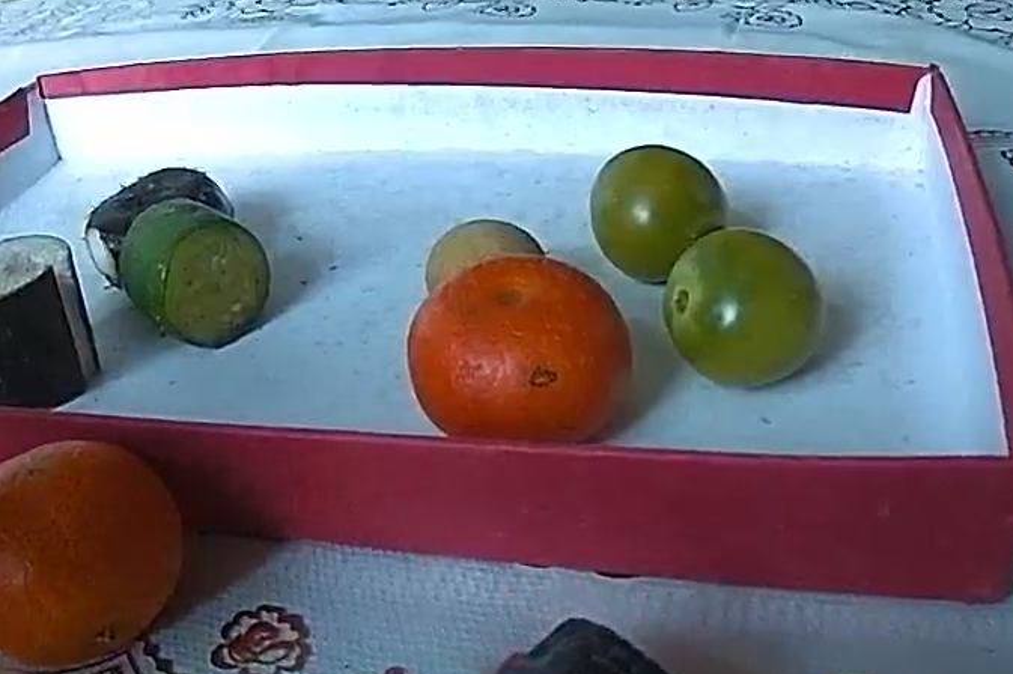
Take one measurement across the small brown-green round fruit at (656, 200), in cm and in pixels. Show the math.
Physical size ≈ 3.2 cm
Edge pixels: (602, 251), (698, 162)
Size in pixels = √((698 − 602)² + (251 − 162)²) = 131 px
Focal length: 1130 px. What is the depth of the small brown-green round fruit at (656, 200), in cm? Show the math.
Depth = focal length × physical size ÷ size in pixels = 1130 × 3.2 ÷ 131 = 27.6 cm
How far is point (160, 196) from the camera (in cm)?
29.6
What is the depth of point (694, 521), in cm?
18.8
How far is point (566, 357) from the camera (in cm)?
21.2
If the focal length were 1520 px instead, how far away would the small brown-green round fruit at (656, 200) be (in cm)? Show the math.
Depth = focal length × physical size ÷ size in pixels = 1520 × 3.2 ÷ 131 = 37.1 cm
